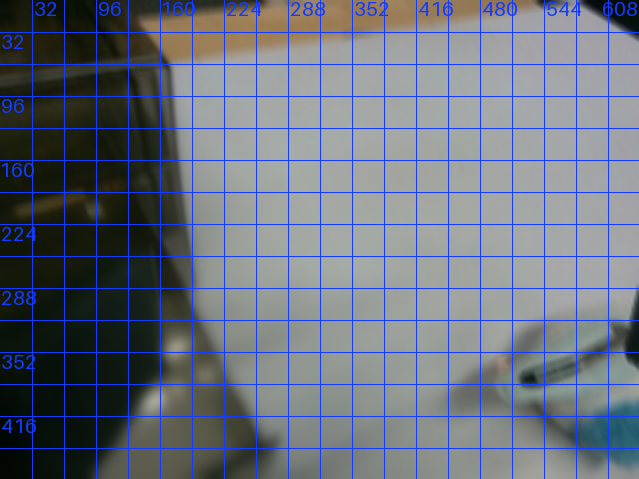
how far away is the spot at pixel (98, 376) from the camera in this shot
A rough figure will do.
3 in from the camera.
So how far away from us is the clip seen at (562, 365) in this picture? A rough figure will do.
7 in.
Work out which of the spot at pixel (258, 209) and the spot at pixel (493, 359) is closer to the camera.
The spot at pixel (493, 359), I think.
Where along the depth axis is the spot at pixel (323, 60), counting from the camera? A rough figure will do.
Its depth is about 13 in.
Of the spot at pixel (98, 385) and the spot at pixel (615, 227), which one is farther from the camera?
The spot at pixel (615, 227).
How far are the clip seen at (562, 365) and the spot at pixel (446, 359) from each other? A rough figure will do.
roughly 2 in
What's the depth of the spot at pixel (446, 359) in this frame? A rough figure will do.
The spot at pixel (446, 359) sits about 8 in away.
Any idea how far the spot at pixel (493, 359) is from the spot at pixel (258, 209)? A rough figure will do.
I'd say 5 in.
